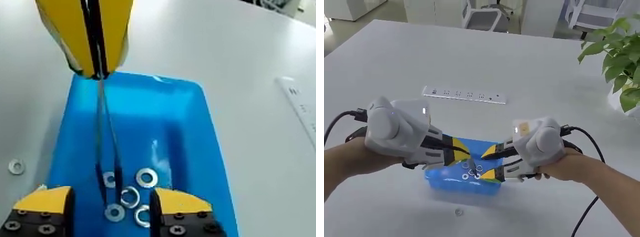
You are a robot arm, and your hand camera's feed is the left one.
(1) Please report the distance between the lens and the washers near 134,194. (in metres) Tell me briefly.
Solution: The washers near 134,194 lies at roughly 0.189 m from the camera.
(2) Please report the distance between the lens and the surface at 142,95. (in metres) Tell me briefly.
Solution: The surface at 142,95 lies at roughly 0.226 m from the camera.
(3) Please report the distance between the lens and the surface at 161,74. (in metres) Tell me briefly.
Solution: The surface at 161,74 lies at roughly 0.312 m from the camera.
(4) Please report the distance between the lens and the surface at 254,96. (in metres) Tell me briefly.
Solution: The surface at 254,96 lies at roughly 0.331 m from the camera.
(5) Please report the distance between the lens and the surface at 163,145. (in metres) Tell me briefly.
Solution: The surface at 163,145 lies at roughly 0.232 m from the camera.
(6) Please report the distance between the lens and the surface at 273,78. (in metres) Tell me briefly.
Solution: The surface at 273,78 lies at roughly 0.387 m from the camera.
